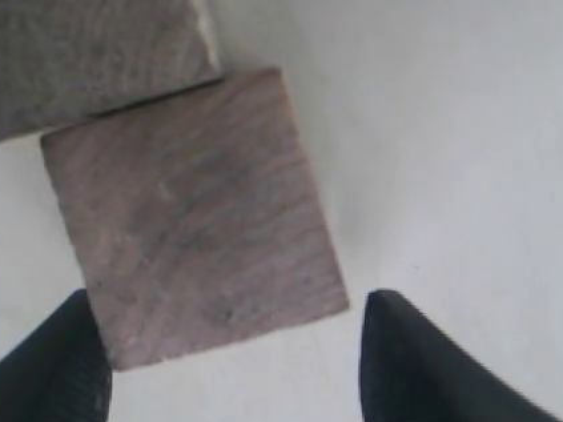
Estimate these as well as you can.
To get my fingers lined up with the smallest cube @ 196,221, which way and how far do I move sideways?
7 mm to the left.

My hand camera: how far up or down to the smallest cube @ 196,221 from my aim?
30 mm up.

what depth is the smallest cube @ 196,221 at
98 mm.

